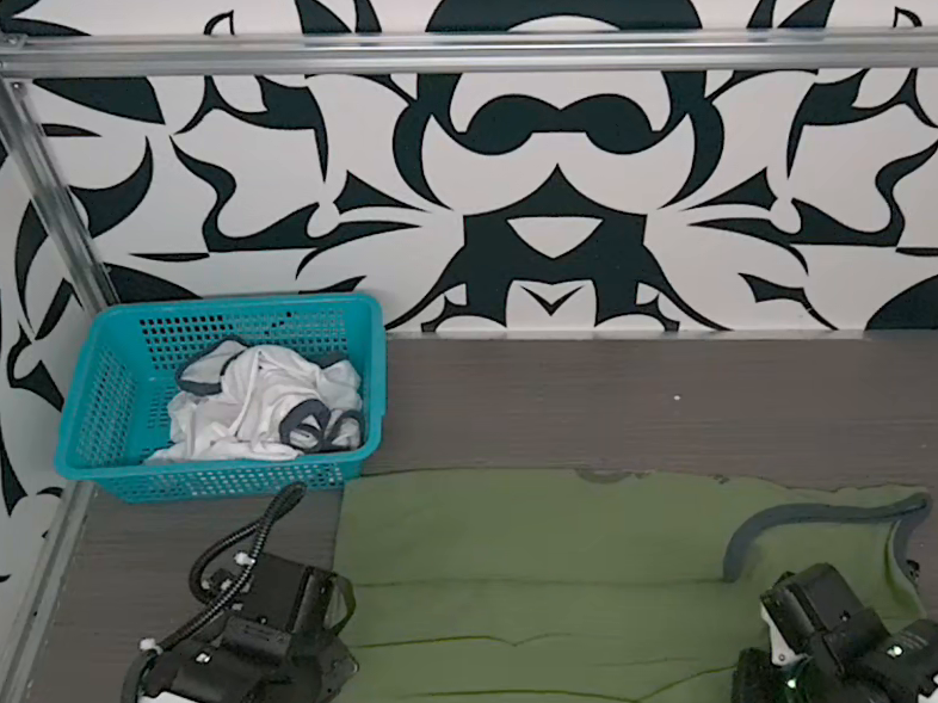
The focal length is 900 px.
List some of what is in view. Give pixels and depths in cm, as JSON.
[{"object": "white grey tank top", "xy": [233, 400], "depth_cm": 103.5}, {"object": "green tank top", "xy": [514, 599], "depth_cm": 96.2}, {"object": "teal plastic basket", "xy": [195, 401], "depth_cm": 107.7}]
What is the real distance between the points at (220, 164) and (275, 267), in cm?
15.5
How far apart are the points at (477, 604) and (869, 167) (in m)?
0.696
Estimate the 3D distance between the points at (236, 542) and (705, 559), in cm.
51.9
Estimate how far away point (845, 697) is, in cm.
63.5
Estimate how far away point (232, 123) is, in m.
1.034
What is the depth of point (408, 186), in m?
1.111
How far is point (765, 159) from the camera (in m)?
1.084
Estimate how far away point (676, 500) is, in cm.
104.6
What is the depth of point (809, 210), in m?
1.146
